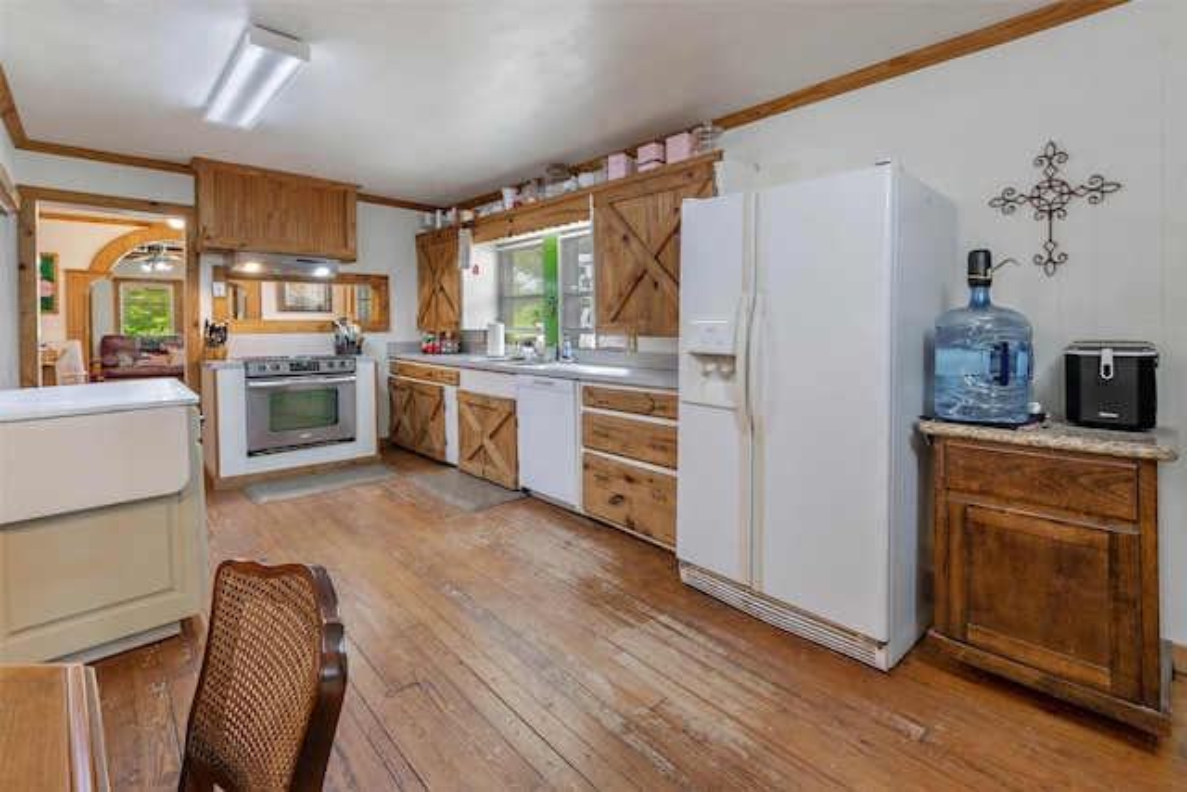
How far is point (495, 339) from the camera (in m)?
5.414
